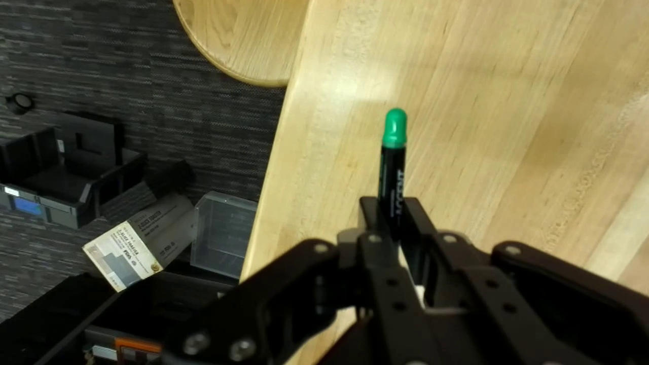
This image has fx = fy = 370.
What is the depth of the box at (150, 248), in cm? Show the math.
Actual size ≈ 20.0 cm
Opposite edges: (131, 217), (163, 268)
Apparent size = √((163 - 131)² + (268 - 217)²) = 60 px
Depth = focal length × actual size / apparent size = 370 × 20.0 / 60 = 123.3 cm
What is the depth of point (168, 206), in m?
1.391
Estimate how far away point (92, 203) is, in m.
1.260
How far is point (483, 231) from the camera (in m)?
0.296
